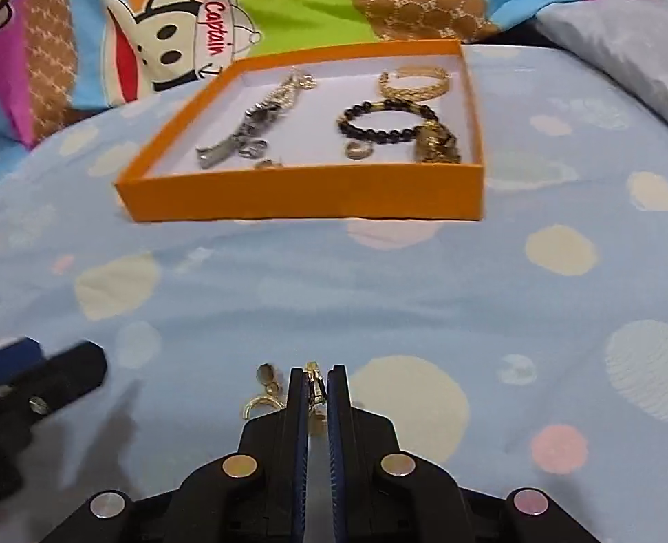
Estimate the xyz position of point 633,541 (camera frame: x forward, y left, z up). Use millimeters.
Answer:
(88, -94, -83)

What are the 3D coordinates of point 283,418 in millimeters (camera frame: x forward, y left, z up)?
(94, 11, -34)

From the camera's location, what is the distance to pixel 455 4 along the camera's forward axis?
0.38 m

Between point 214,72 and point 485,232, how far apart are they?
0.40 m

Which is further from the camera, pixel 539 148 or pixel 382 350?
pixel 539 148

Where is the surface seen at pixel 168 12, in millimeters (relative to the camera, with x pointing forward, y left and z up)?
(433, 204, 326)

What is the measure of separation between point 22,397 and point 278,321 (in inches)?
4.15

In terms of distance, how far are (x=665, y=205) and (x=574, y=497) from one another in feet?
0.56

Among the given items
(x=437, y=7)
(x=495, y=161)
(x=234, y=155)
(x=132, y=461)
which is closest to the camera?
(x=132, y=461)

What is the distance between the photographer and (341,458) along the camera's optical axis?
81 millimetres

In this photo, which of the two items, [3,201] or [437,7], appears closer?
[3,201]

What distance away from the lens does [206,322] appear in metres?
0.18

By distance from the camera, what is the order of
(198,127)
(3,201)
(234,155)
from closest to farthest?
(234,155)
(198,127)
(3,201)

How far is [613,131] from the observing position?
0.779ft

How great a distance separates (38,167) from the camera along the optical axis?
1.204ft

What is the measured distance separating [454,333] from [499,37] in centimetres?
40.1

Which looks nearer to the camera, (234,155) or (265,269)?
(265,269)

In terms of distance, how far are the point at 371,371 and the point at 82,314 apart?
157 mm

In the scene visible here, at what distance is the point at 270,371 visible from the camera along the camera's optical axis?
0.15 meters

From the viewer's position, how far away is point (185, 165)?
0.28m

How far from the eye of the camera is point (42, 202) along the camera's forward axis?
1.008ft

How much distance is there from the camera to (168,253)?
219 millimetres

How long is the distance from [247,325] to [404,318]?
0.07 m
